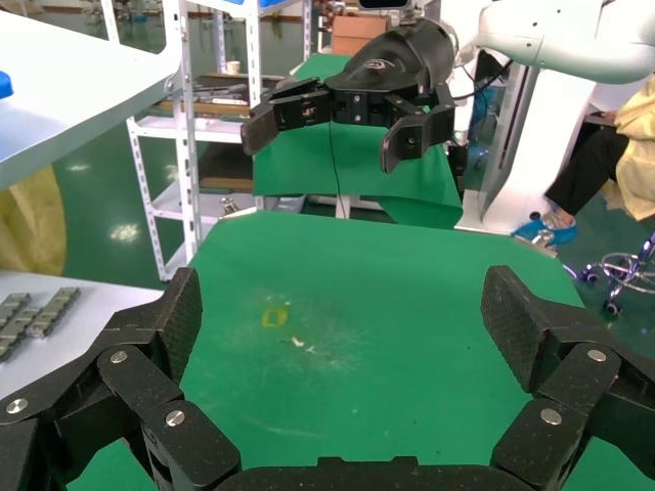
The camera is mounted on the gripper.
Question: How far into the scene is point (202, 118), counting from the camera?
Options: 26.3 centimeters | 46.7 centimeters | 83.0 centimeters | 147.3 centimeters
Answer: 147.3 centimeters

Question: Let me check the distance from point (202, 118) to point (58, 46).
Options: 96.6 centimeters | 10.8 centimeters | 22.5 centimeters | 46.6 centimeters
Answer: 96.6 centimeters

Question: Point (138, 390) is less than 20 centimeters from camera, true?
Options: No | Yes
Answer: Yes

